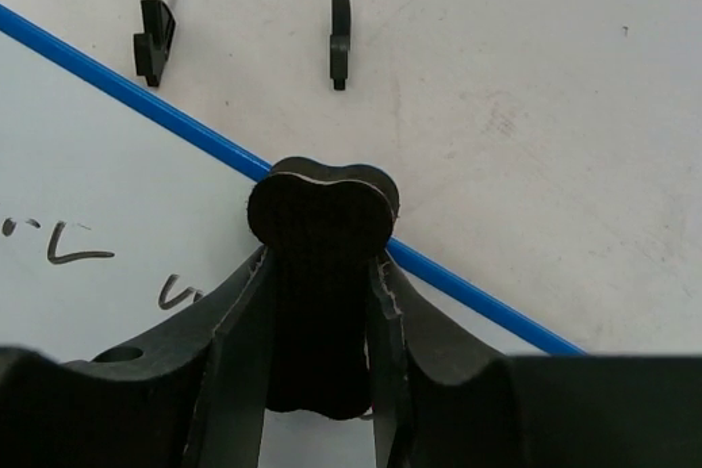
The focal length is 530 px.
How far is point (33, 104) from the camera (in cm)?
14.9
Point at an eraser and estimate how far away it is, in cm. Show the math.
Location: (318, 273)
Edges: (297, 408), (328, 167)
Span in the image = sqrt((328 - 297)**2 + (408 - 167)**2) = 243 px
Physical span ~ 6.9 cm
Distance = focal length * physical span / span in the image = 530 * 6.9 / 243 = 15.0 cm
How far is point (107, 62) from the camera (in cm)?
42.8
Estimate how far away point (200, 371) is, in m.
0.071
